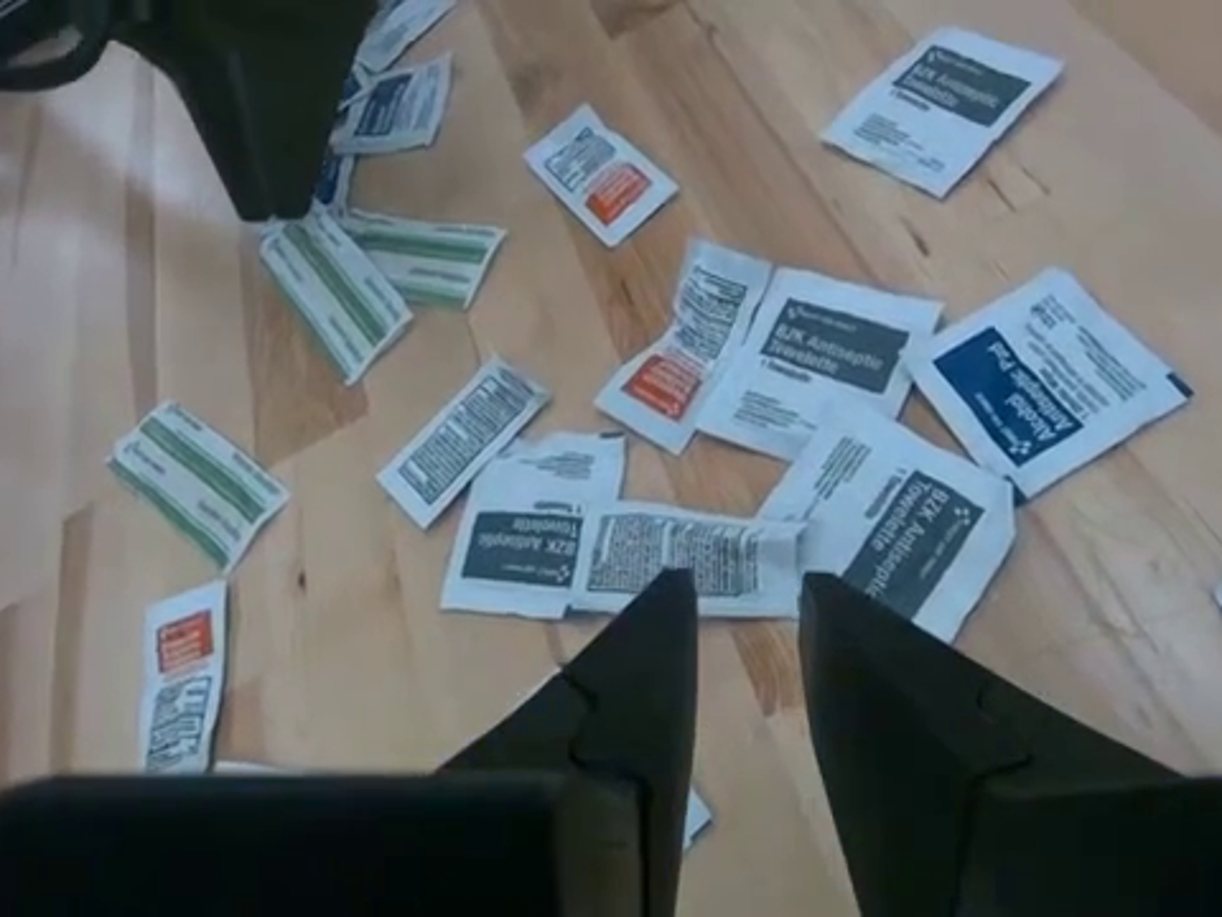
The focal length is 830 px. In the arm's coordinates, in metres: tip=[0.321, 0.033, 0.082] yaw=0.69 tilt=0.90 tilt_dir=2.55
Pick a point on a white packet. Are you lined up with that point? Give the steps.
White packet: at (1045, 383)
Spot straight below the gripper: (859, 731)
Error right in the picture ~ 0.054 m
Error up in the picture ~ 0.081 m
Picture right, in the arm's axes = (cos(yaw), sin(yaw)) = (cos(0.69), sin(0.69)) = (0.771, 0.637)
Picture up, in the arm's axes = (-sin(yaw), cos(yaw)) = (-0.637, 0.771)
Move = error right * picture right + error up * picture up = 0.054 * (0.771, 0.637) + 0.081 * (-0.637, 0.771) = (-0.010, 0.097) m
New position = tip + move = (0.321, 0.033) + (-0.010, 0.097) = (0.311, 0.130) m
Distance to move = sqrt((-0.010)**2 + 0.097**2) = 0.098 m
Lined up (within 0.02 m)? 0.098 >= 0.02, so no
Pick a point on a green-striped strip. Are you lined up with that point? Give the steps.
Green-striped strip: at (215, 475)
Spot straight below the gripper: (859, 731)
Error right in the picture ~ -0.216 m
Error up in the picture ~ 0.098 m
Picture right, in the arm's axes = (cos(yaw), sin(yaw)) = (cos(0.69), sin(0.69)) = (0.771, 0.637)
Picture up, in the arm's axes = (-sin(yaw), cos(yaw)) = (-0.637, 0.771)
Move = error right * picture right + error up * picture up = -0.216 * (0.771, 0.637) + 0.098 * (-0.637, 0.771) = (-0.229, -0.062) m
New position = tip + move = (0.321, 0.033) + (-0.229, -0.062) = (0.092, -0.029) m
Distance to move = sqrt((-0.229)**2 + (-0.062)**2) = 0.237 m
Lined up (within 0.02 m)? 0.237 >= 0.02, so no
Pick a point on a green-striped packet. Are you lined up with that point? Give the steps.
Green-striped packet: at (355, 314)
Spot straight below the gripper: (859, 731)
Error right in the picture ~ -0.168 m
Error up in the picture ~ 0.156 m
Picture right, in the arm's axes = (cos(yaw), sin(yaw)) = (cos(0.69), sin(0.69)) = (0.771, 0.637)
Picture up, in the arm's axes = (-sin(yaw), cos(yaw)) = (-0.637, 0.771)
Move = error right * picture right + error up * picture up = -0.168 * (0.771, 0.637) + 0.156 * (-0.637, 0.771) = (-0.229, 0.013) m
New position = tip + move = (0.321, 0.033) + (-0.229, 0.013) = (0.092, 0.046) m
Distance to move = sqrt((-0.229)**2 + 0.013**2) = 0.229 m
Lined up (within 0.02 m)? 0.229 >= 0.02, so no
